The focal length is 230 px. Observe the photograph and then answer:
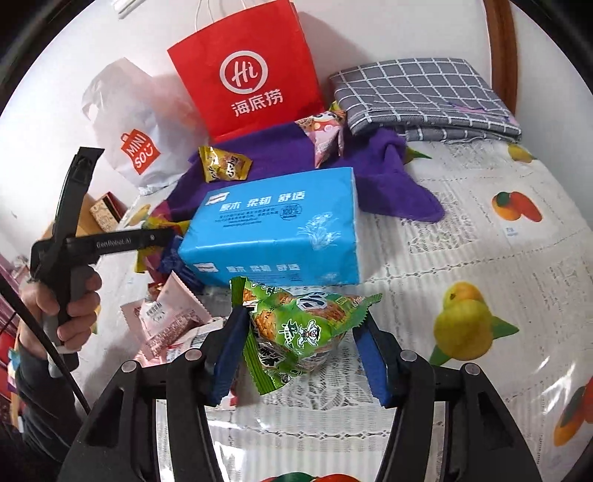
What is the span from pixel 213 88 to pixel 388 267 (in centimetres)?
39.8

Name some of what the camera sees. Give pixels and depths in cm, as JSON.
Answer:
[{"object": "fruit-print tablecloth", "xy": [463, 241], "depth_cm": 17.3}, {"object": "blue tissue pack", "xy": [274, 230], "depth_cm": 16.0}, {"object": "folded grey checked cloth", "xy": [423, 96], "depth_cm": 28.2}, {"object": "green snack bag", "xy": [300, 330], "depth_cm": 9.0}]

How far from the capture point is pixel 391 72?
321mm

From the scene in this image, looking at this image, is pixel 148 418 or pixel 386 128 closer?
pixel 148 418

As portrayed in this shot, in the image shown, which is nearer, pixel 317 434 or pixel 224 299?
pixel 317 434

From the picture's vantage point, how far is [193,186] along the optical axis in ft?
1.153

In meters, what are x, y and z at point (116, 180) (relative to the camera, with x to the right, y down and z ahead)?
(-0.651, -0.252, 0.578)

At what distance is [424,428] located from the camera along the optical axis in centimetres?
4.1

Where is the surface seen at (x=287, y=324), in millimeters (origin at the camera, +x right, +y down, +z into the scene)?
(-6, 31, 94)

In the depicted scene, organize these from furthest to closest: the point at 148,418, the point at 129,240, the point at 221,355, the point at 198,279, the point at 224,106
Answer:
the point at 224,106 → the point at 198,279 → the point at 129,240 → the point at 221,355 → the point at 148,418

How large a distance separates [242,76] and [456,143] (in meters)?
0.363

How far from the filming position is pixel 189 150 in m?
0.394

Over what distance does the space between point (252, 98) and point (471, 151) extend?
14.52 inches

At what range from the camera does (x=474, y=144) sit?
0.838 feet

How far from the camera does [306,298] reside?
10.5 cm

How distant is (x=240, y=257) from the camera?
17.5 centimetres

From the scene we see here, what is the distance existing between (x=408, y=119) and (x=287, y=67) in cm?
20.9

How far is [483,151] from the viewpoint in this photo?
243 mm
